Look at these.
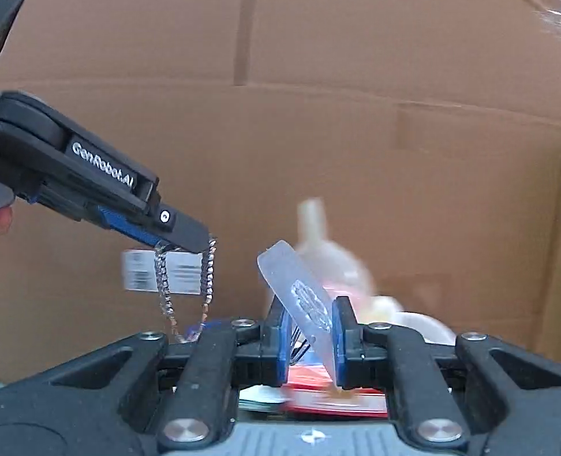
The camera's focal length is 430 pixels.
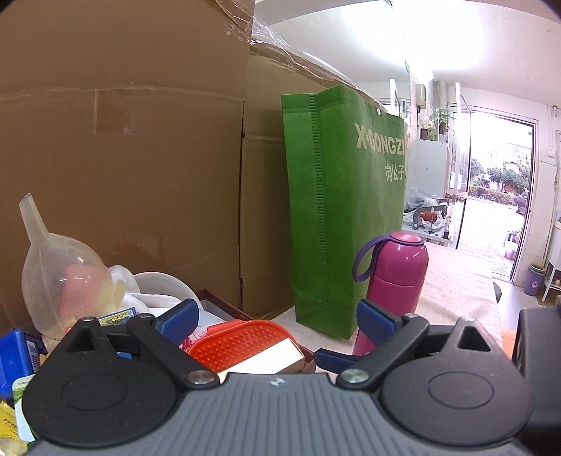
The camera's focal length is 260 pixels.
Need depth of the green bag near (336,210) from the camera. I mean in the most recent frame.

31.7 centimeters

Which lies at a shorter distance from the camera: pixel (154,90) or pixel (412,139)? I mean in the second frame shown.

Pixel (154,90)

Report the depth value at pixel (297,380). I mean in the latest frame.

6.0 centimeters

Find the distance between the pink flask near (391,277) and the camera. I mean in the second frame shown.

23.7 centimeters

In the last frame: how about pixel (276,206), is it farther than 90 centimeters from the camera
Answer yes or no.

No

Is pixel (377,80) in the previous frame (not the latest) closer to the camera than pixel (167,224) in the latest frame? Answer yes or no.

No

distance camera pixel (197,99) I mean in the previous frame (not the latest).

35.4 centimeters

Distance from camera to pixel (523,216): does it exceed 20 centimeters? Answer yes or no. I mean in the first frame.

Yes

